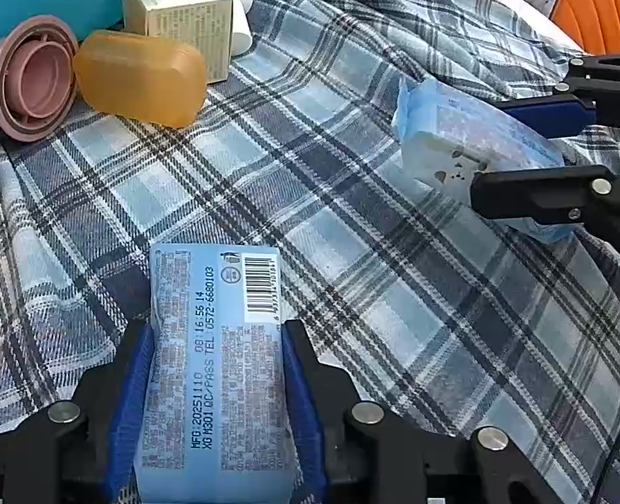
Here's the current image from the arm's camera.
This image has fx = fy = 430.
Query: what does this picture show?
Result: robot grippers are handling light blue packs over a plaid cloth, with a few small items off in the corner.
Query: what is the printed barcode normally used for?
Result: scanning to identify a product
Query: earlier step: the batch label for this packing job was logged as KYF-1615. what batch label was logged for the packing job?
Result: KYF-1615
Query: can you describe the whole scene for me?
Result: a rumpled blue, white and black plaid cloth covers the surface. one black gripper with blue pads holds a light blue pack with a barcode at the bottom, and another holds a similar pack at the right. a pink round item, an amber translucent object and a cream box sit at the top left.
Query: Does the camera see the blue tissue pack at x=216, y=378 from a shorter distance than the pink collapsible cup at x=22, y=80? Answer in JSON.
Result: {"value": true}
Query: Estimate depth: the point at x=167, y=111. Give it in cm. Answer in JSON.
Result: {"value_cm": 17.2}
